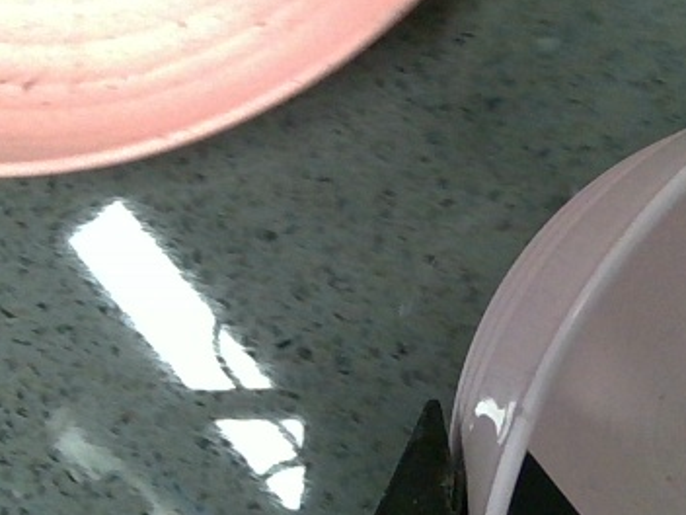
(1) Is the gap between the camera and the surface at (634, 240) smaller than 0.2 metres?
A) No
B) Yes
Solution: B
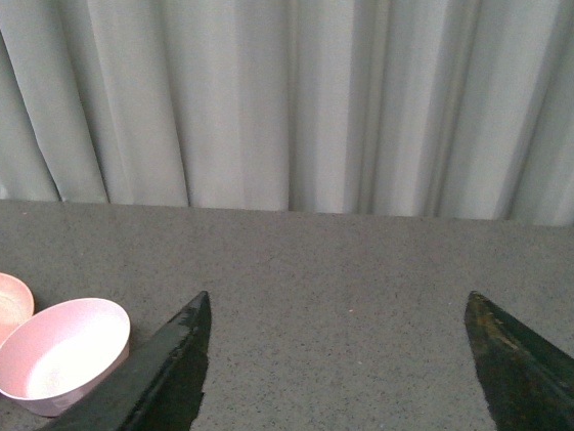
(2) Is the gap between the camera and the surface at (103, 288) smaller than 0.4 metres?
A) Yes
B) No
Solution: B
